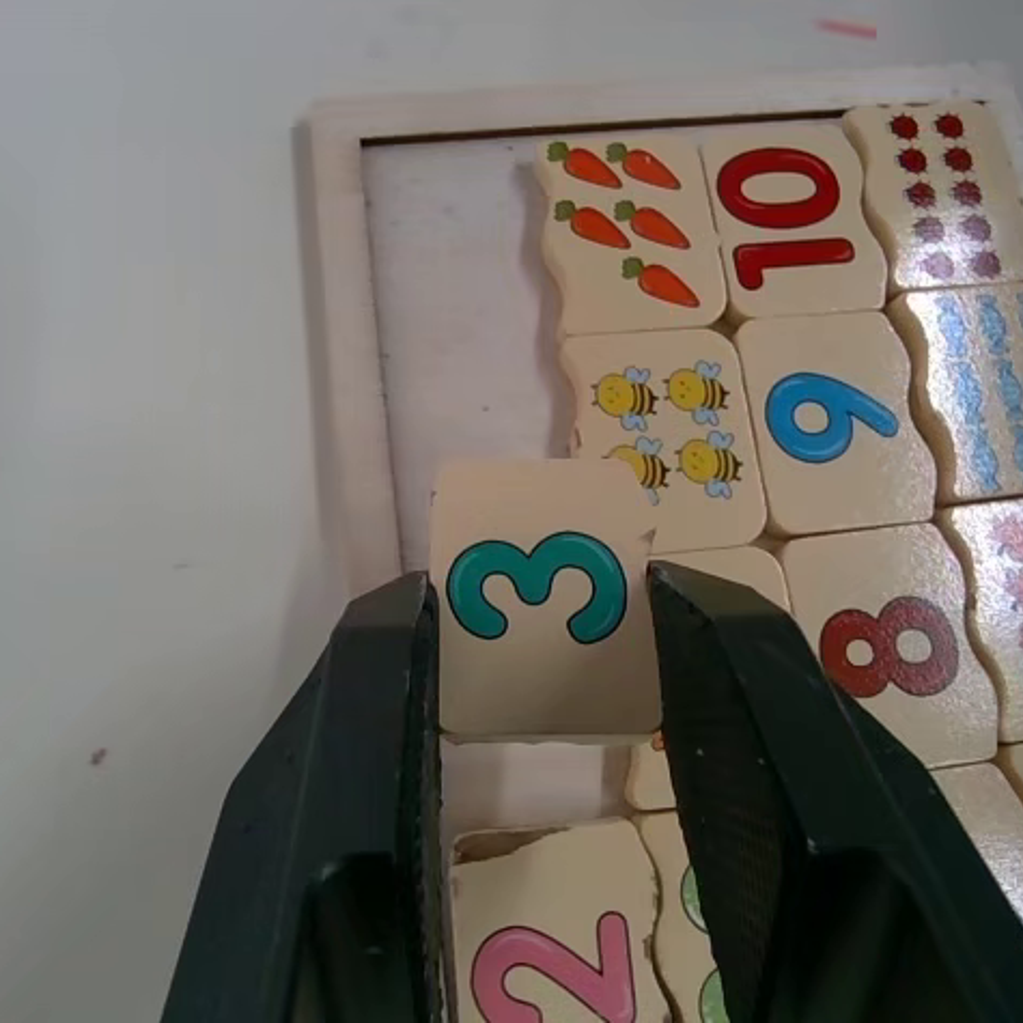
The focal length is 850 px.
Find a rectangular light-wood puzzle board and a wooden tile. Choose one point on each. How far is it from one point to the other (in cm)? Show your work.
Rectangular light-wood puzzle board: at (724, 259), depth ~ 13.8 cm
Wooden tile: at (843, 451), depth ~ 13.1 cm
Offset in the image plane ~ 3.6 cm
Depth offset = 13.8 - 13.1 = 0.7 cm
Distance = sqrt(offset in the image plane**2 + depth offset**2) = sqrt(3.6**2 + 0.7**2) = 3.7 cm
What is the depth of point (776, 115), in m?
0.149
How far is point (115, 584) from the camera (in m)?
0.123
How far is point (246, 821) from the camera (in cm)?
6.3
